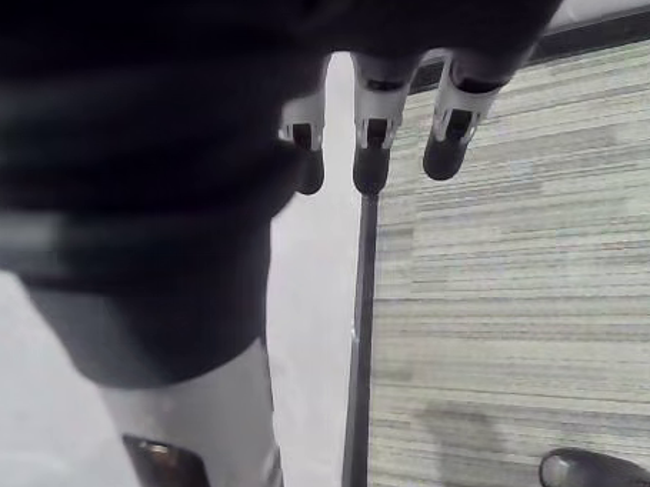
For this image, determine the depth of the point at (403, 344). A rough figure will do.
roughly 66 cm

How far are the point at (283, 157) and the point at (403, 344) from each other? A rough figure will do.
roughly 64 cm

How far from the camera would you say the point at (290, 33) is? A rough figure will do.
roughly 5 cm

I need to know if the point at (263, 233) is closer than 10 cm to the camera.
yes

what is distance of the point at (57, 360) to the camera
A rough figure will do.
roughly 24 cm

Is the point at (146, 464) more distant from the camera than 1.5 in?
yes

